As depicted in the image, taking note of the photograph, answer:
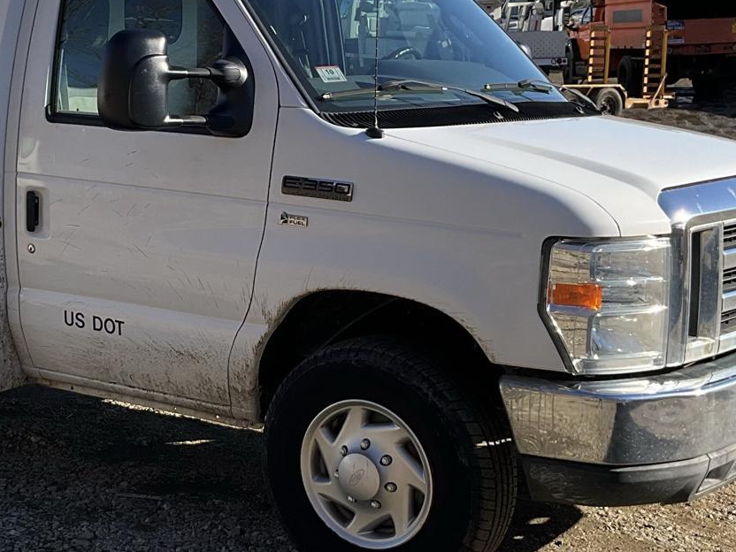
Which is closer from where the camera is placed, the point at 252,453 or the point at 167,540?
the point at 167,540

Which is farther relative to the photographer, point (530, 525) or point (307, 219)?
point (530, 525)

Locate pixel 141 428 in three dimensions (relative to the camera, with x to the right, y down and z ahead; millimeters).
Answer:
(-1121, 760, 7106)

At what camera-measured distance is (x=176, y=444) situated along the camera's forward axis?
6860mm

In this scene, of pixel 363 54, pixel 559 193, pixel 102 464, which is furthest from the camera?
pixel 102 464

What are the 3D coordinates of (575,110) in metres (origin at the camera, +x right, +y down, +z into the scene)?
(0.82, -0.67, 5.95)

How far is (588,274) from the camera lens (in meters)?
4.53

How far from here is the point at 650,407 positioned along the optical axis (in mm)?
4635

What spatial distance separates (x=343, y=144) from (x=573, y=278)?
908 mm

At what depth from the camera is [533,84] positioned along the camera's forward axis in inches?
234

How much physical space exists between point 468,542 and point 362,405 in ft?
1.87

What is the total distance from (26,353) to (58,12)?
1.39 m

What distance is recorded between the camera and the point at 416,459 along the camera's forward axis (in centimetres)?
492

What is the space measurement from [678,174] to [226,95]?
155cm

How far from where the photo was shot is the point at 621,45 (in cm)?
3189

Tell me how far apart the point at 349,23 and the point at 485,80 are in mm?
583

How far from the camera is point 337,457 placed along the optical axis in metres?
5.03

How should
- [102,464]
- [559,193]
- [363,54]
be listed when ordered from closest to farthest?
[559,193] < [363,54] < [102,464]

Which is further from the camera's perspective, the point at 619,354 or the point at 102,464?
the point at 102,464

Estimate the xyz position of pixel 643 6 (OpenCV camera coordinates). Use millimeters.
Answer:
(5745, -5698, 31296)

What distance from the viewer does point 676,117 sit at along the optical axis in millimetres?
28618

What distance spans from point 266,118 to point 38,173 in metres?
1.08

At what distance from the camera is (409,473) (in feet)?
16.1
